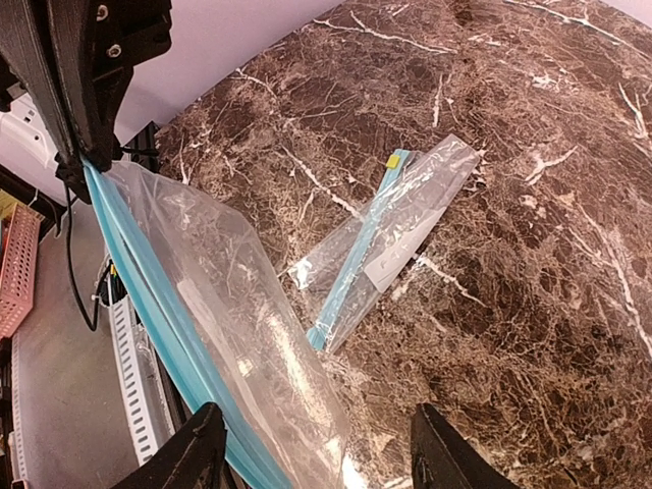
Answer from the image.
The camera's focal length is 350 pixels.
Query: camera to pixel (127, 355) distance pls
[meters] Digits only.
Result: 0.359
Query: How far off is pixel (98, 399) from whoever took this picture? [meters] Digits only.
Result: 0.350
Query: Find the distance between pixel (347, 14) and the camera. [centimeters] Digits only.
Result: 49.2
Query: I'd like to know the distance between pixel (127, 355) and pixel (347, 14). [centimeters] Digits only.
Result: 59.7
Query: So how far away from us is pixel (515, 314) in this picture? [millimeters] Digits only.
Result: 224
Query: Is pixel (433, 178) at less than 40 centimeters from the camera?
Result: yes
